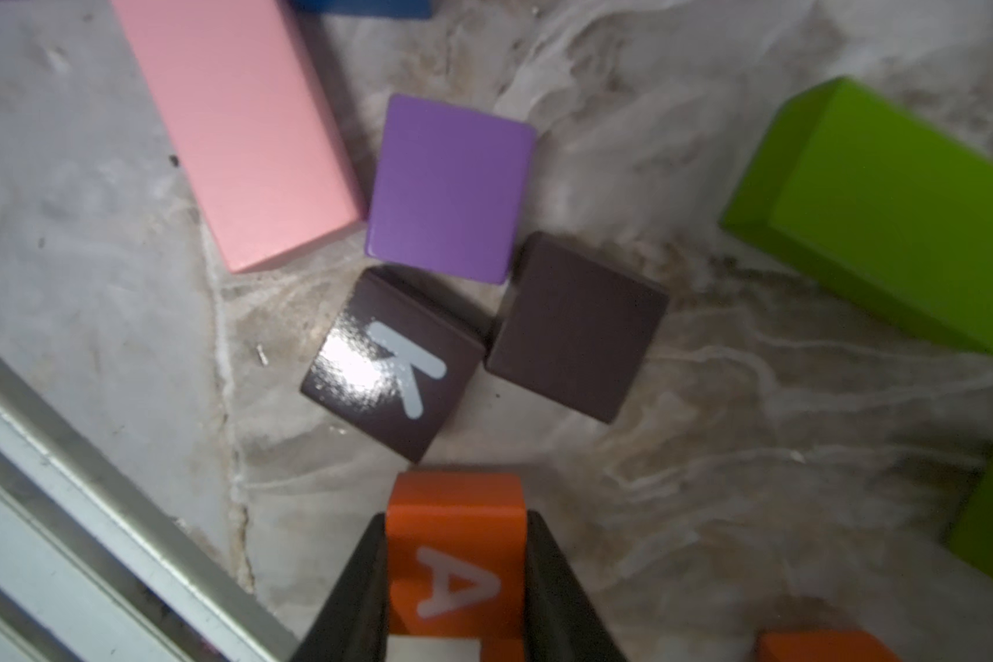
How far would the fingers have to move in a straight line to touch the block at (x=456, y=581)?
About 13 mm.
